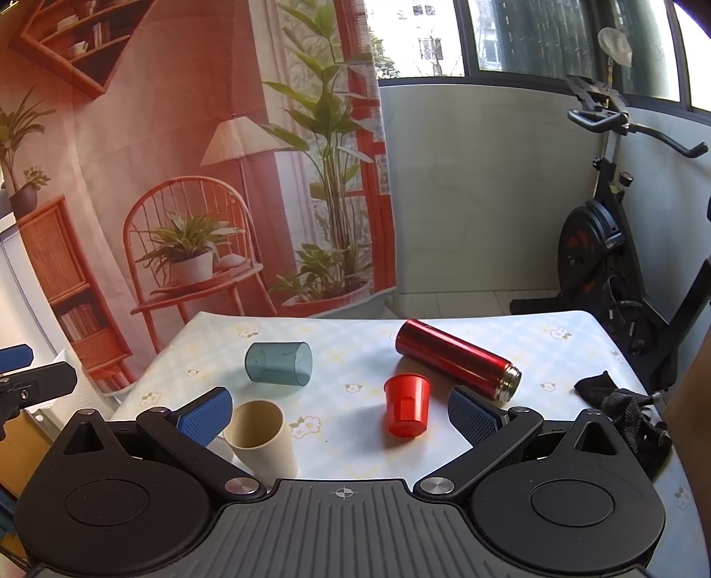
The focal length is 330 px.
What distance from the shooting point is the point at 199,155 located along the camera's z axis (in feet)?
2.600

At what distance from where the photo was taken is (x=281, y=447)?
32.8 cm

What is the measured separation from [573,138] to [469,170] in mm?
535

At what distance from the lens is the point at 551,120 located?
1.035 metres

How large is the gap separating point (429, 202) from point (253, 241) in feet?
2.589

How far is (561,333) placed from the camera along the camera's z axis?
518 mm

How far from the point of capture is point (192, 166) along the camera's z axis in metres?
0.798

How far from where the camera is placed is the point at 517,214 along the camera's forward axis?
1310 millimetres

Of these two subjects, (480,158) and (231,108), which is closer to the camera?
(231,108)

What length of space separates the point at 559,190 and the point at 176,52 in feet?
5.094

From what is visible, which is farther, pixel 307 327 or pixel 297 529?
pixel 307 327

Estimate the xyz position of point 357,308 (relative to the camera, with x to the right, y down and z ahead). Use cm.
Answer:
(4.8, -0.8, 127.6)

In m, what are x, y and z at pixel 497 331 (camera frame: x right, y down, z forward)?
(0.276, 0.039, 0.559)

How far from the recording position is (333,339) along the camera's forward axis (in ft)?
1.993

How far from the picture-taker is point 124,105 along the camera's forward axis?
0.614m

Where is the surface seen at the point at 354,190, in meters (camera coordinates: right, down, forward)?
(0.031, -0.399, 1.052)

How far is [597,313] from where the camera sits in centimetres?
89.6

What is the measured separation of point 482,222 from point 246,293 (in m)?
1.048

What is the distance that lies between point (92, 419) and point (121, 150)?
3.066 feet

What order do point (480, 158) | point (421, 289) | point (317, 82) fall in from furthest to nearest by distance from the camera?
point (421, 289) > point (480, 158) > point (317, 82)

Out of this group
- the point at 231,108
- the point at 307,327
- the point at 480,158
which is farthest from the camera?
the point at 480,158

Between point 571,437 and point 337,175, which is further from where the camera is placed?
point 337,175

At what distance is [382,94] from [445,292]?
97.4cm
